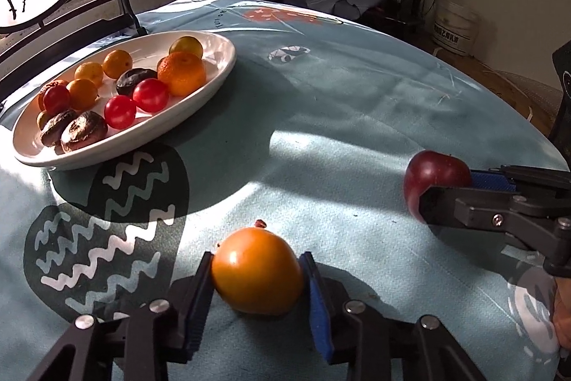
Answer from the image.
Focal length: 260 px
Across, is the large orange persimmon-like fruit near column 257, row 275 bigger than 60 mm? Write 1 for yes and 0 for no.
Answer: 0
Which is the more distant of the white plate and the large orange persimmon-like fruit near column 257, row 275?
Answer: the white plate
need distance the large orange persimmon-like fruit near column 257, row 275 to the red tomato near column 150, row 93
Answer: 170 mm
